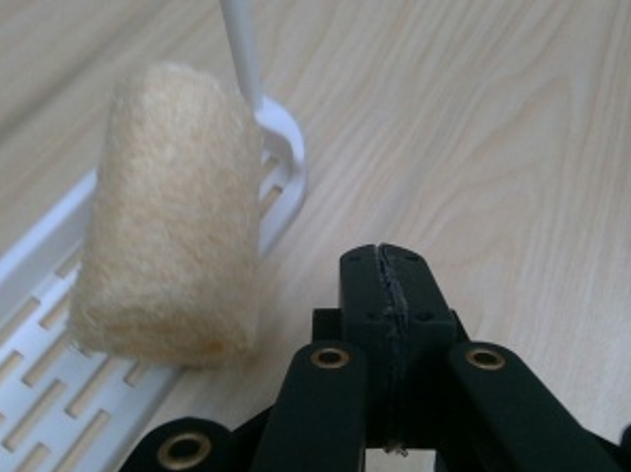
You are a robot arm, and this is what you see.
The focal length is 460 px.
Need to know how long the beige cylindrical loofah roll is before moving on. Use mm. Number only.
86
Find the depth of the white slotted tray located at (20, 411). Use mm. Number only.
139
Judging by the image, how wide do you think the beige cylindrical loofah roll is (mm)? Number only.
46
